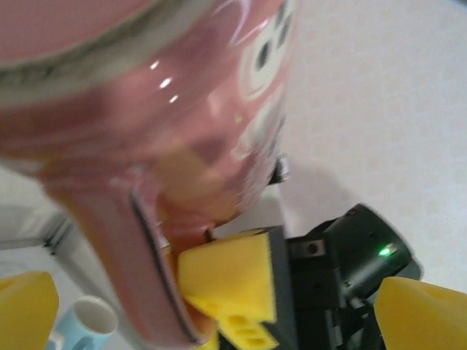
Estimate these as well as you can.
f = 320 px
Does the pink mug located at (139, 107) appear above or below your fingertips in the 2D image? Above.
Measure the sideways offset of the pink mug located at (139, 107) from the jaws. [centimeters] 1.2cm left.
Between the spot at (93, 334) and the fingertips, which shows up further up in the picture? The fingertips.
